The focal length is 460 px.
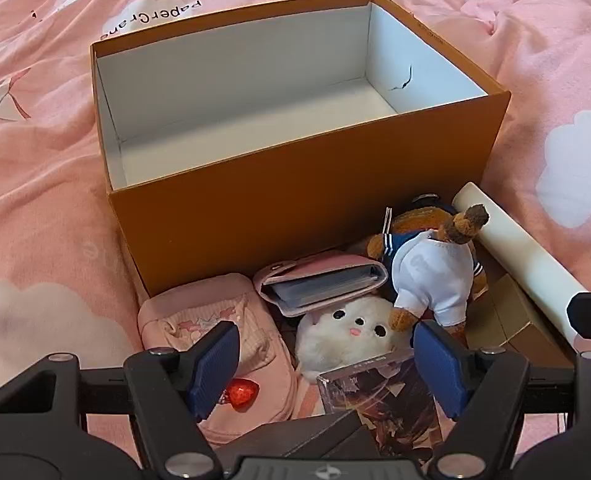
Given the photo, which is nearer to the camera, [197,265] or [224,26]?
[197,265]

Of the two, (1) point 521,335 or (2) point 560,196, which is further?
(2) point 560,196

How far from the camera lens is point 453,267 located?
0.25 m

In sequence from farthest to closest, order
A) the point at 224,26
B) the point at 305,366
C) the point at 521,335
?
the point at 224,26, the point at 305,366, the point at 521,335

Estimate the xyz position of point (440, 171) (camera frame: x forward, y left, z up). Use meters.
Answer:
(0.344, -0.112, 0.053)

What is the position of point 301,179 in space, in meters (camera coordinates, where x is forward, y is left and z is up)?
(0.294, -0.004, 0.038)

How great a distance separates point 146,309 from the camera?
0.992ft

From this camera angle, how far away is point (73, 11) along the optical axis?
637 mm

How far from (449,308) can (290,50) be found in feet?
1.08

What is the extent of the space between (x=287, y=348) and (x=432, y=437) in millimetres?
110

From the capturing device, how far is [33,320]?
0.24 metres

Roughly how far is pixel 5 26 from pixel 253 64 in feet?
2.24

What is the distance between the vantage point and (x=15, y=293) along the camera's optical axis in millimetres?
243

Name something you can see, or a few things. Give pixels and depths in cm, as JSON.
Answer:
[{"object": "open orange box", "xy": [301, 191], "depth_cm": 30.1}, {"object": "bed", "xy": [16, 129], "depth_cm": 38.6}]

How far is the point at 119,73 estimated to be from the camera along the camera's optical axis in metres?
0.40

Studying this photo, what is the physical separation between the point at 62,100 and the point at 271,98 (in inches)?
9.55

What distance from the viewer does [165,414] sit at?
76 millimetres

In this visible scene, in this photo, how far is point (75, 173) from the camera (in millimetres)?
350
